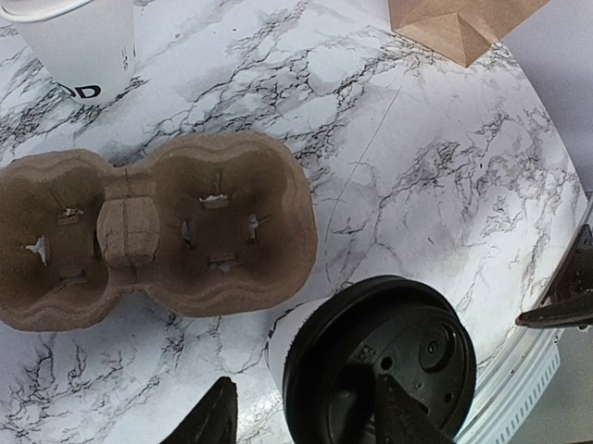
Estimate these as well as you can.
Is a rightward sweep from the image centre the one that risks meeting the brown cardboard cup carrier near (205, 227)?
No

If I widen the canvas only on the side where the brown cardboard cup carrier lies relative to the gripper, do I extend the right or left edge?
Left

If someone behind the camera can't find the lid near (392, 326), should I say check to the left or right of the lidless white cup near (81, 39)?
Right

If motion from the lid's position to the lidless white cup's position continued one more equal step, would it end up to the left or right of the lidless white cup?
Left

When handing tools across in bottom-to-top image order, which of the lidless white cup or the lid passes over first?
The lid

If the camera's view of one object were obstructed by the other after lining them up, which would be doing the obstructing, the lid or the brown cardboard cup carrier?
The lid

